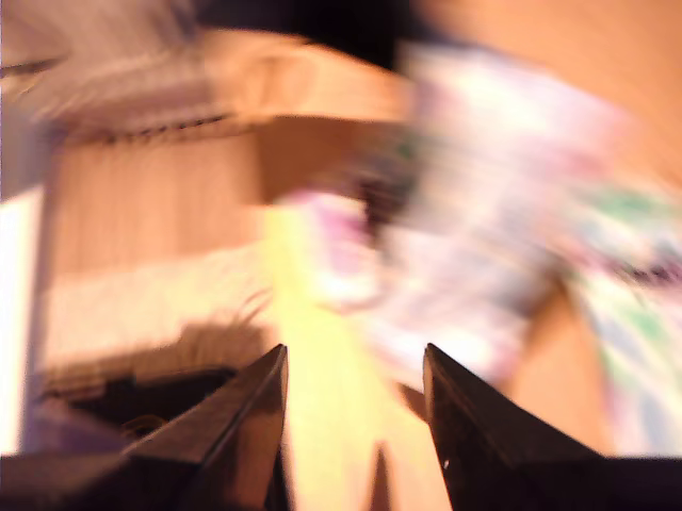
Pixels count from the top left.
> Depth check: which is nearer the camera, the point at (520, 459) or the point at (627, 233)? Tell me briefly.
The point at (520, 459) is closer.
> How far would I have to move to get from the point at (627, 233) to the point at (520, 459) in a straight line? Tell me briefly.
They're about 26.0 centimeters apart.
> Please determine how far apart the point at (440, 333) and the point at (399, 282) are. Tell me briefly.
Just about 3.9 centimeters.
